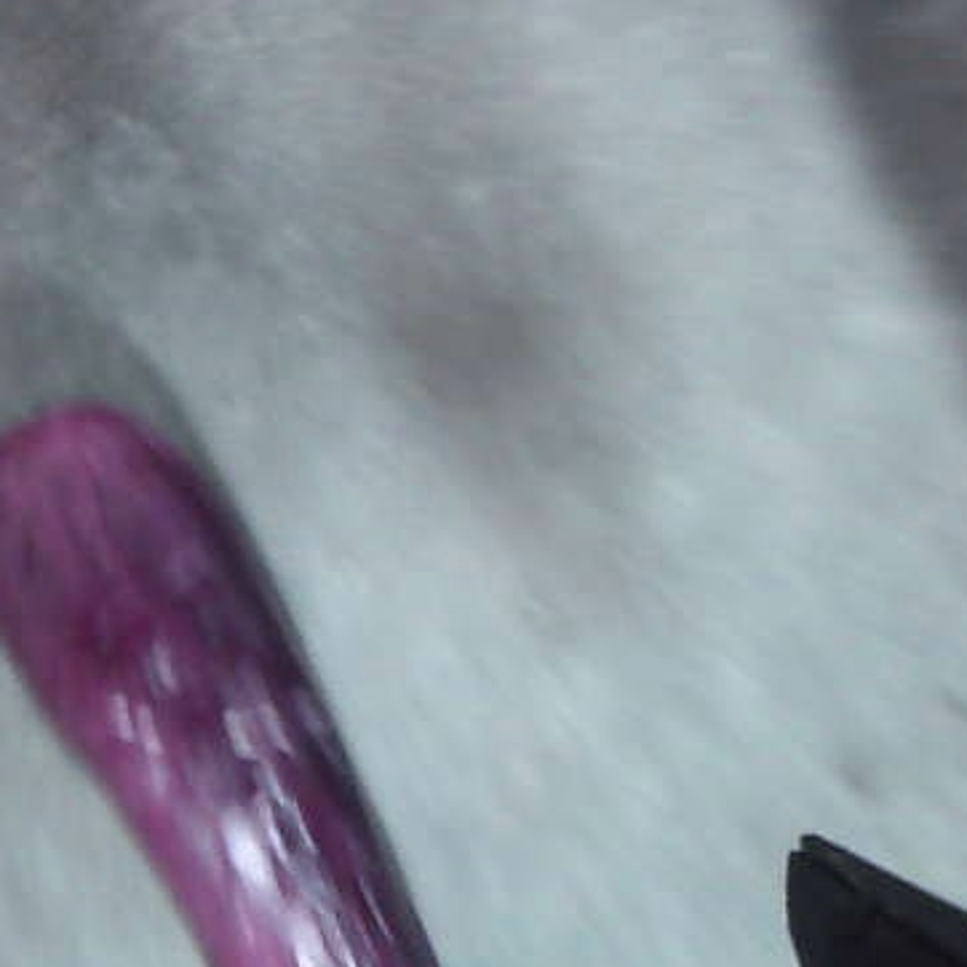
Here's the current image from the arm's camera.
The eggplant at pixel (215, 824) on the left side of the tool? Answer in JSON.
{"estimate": true}
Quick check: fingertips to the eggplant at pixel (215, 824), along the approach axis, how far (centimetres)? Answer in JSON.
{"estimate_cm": 4.1}
